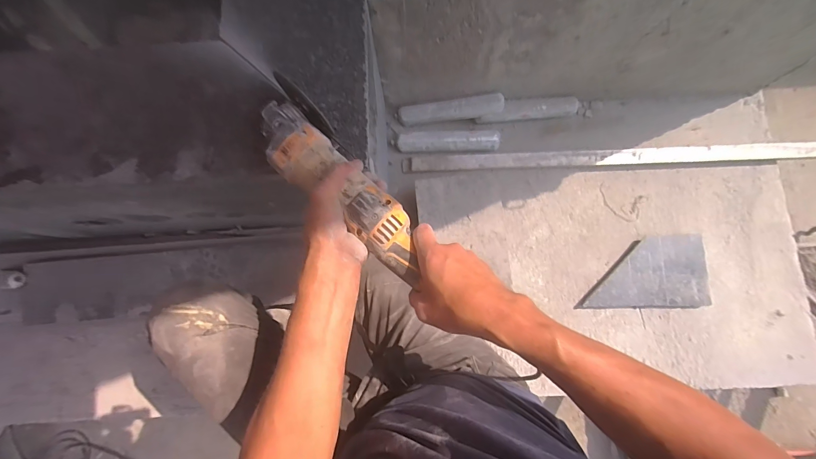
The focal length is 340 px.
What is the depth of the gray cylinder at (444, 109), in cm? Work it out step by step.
Endpoints: (397, 118), (504, 102)
True size ≈ 27.2 cm
Apparent size = √((504 − 397)² + (118 − 102)²) = 108 px
Distance = focal length × true size ÷ apparent size = 340 × 27.2 ÷ 108 = 85.6 cm
